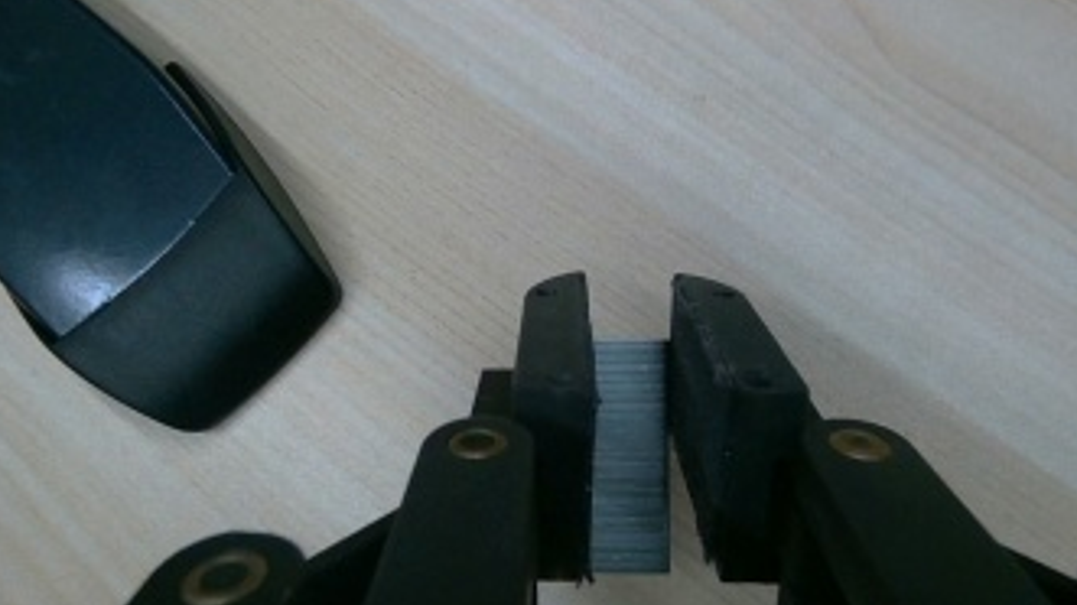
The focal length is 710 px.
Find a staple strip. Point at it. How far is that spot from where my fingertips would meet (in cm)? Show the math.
Where the fingertips would meet: pixel (624, 330), depth ≈ 11.2 cm
Staple strip: pixel (629, 453), depth ≈ 9.5 cm
Ahead = object depth - fingertip depth = 9.5 - 11.2 = -1.7 cm
Right of the fingertips ≈ -0.1 cm
Down from the fingertips ≈ 1.6 cm
Straight-line distance = √(ahead² + right² + down²) = √((-1.7)² + (-0.1)² + 1.6²) = 2.3 cm
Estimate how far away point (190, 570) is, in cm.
5.8
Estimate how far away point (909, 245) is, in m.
0.128
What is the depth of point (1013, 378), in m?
0.121
